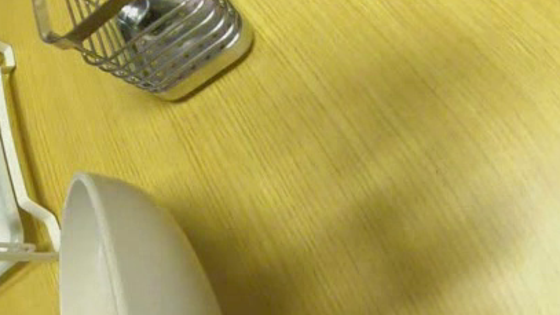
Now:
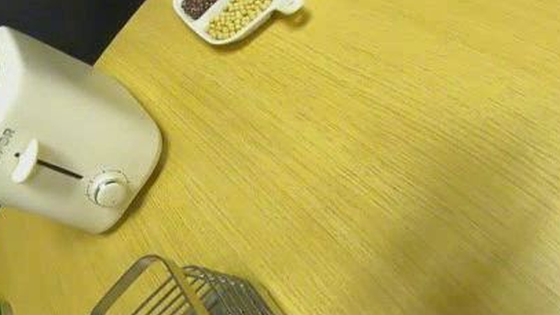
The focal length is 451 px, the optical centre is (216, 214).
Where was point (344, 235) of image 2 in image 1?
out of view
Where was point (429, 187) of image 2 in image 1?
out of view
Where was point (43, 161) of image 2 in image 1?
out of view
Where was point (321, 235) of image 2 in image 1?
out of view
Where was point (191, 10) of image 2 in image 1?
out of view
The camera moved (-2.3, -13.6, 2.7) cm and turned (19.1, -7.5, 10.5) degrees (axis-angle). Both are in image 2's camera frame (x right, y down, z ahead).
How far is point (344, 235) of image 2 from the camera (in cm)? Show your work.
Match in image 1: out of view, so can't triangulate
Depth: about 25.6 cm
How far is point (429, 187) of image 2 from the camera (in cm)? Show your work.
Match in image 1: out of view, so can't triangulate
Depth: about 23.0 cm
